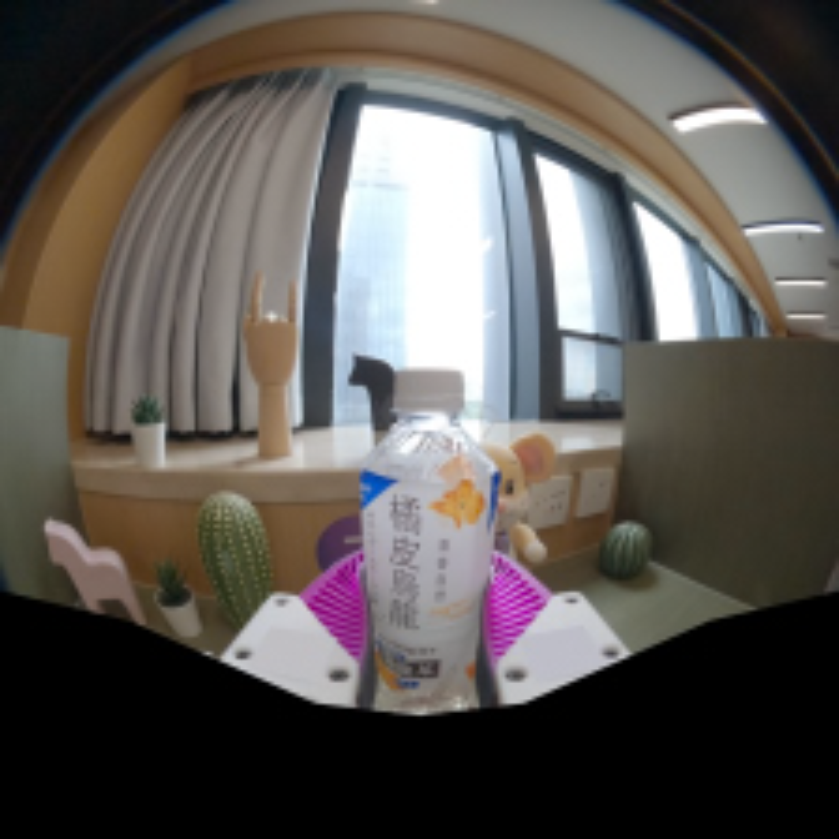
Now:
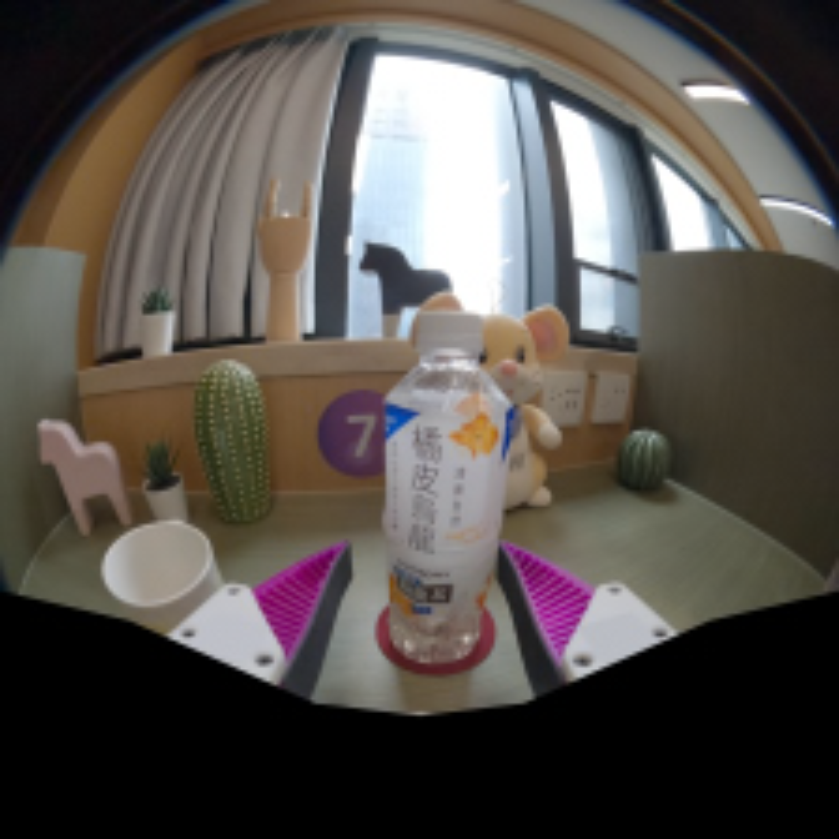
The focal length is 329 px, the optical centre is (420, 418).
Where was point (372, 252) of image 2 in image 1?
[361, 366]
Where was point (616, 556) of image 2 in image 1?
hidden
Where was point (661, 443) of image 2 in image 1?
[642, 534]
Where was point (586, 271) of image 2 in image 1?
[569, 340]
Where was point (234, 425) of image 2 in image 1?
[238, 554]
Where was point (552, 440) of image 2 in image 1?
[538, 555]
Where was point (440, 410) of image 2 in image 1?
moved
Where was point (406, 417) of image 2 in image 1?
moved
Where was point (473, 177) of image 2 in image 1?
[458, 247]
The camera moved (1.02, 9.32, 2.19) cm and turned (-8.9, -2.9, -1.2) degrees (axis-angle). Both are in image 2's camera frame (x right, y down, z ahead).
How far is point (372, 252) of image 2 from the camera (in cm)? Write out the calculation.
In image 1: (361, 366)
Lens distortion: too large to triangulate
Depth by eye ≈ 44.1 cm
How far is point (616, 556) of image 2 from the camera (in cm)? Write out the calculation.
In image 1: hidden, so can't triangulate
Depth by eye ≈ 27.9 cm
